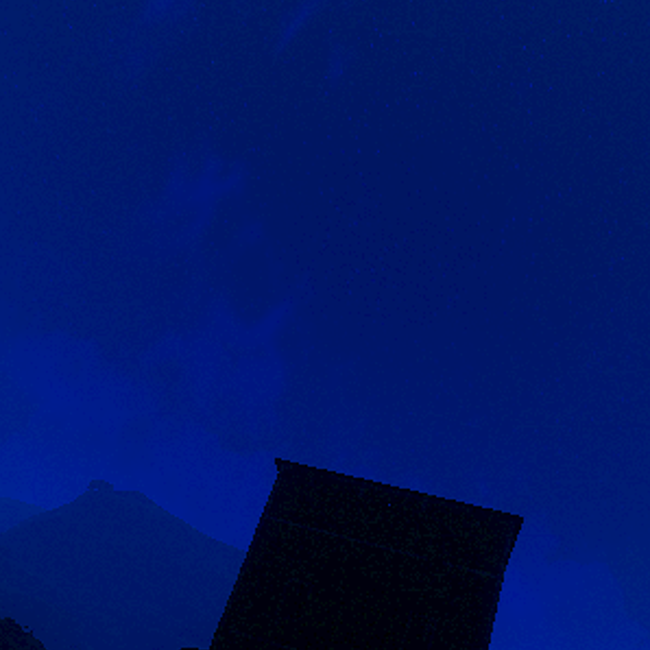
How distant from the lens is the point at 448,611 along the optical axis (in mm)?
20124

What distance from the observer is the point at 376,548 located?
71.2ft

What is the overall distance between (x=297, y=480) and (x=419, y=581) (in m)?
5.46

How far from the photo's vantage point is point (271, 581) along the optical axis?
21246 millimetres

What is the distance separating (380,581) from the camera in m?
20.9

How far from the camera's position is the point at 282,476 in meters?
23.8

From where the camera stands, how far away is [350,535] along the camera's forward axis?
22.1 metres

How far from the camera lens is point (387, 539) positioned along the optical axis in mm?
21864

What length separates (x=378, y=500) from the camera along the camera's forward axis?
74.9 ft

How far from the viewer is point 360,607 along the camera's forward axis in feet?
67.1

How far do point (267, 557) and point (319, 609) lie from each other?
8.23ft

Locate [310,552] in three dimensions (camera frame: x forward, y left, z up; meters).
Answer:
(21.79, 0.43, -7.48)

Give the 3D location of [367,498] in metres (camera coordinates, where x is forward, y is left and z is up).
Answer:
(22.92, -1.47, -5.92)

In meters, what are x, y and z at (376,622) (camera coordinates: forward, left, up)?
(20.08, -1.62, -9.13)

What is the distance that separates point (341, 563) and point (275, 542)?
2319 millimetres
